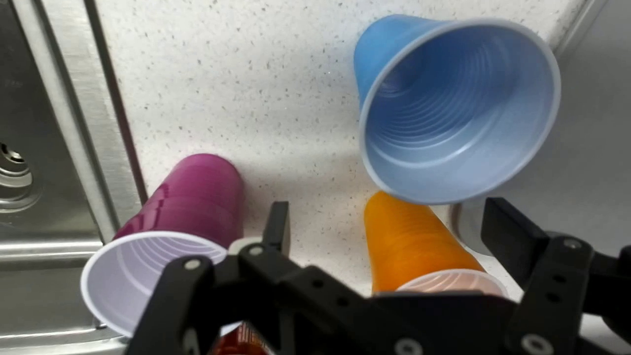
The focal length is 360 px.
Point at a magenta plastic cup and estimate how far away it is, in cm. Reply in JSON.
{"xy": [187, 223], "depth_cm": 19.4}
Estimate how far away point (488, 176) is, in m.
0.190
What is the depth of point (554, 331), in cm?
7.2
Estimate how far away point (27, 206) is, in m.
0.452
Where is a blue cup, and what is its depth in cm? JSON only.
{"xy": [459, 78], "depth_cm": 22.6}
